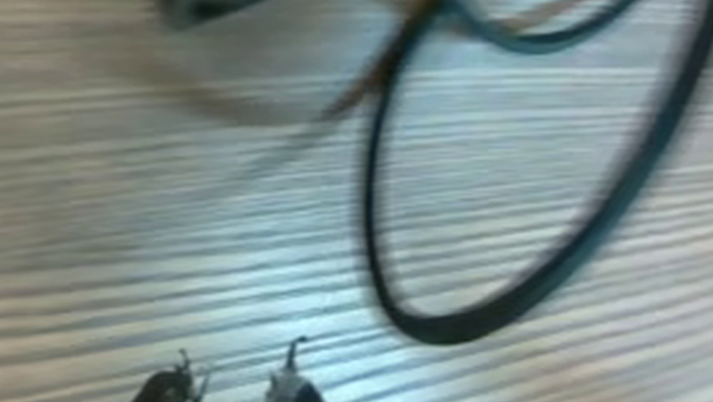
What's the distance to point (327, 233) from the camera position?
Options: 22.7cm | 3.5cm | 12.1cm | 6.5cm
22.7cm
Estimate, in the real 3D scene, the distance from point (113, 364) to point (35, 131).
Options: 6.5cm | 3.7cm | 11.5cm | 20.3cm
6.5cm
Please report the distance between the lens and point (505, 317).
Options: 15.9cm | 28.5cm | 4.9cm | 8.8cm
28.5cm
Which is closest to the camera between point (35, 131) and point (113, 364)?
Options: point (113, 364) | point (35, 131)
point (35, 131)
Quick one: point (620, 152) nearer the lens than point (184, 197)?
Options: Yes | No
No
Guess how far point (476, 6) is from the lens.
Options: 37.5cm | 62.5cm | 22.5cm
22.5cm
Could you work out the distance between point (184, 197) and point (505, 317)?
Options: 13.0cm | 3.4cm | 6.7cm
13.0cm
